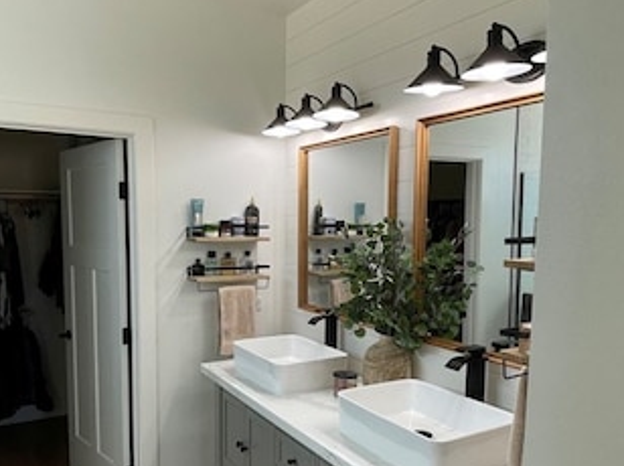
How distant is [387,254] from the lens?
7.35 feet

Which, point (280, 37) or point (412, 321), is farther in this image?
point (280, 37)

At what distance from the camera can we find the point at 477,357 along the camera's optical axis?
1909mm

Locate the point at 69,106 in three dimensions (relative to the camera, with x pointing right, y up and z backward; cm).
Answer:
(-111, 56, -243)

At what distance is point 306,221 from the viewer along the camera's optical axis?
9.45ft

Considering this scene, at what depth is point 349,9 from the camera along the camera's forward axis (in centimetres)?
262

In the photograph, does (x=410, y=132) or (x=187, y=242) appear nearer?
(x=410, y=132)

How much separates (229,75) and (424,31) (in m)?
1.09

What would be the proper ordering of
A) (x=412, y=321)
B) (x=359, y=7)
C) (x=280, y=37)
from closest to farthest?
(x=412, y=321)
(x=359, y=7)
(x=280, y=37)

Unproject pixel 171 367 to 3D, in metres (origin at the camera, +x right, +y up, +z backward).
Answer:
(-0.75, -0.71, -2.73)

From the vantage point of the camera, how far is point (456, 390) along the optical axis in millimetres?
2064

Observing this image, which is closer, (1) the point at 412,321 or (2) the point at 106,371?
(1) the point at 412,321

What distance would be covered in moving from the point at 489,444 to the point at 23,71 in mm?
2341

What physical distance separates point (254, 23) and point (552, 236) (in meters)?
2.60

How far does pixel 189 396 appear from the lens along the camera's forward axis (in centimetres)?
279

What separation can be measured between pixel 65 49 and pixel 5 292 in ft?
7.22

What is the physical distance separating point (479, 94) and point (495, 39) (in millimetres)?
283

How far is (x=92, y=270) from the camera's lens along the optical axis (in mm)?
2955

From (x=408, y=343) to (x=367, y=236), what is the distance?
500 millimetres

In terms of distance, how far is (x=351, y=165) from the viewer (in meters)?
2.63

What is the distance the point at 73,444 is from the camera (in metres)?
3.20

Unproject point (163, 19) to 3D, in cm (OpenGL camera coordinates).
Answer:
(-74, 102, -268)

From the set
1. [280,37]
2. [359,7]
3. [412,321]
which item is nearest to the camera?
[412,321]
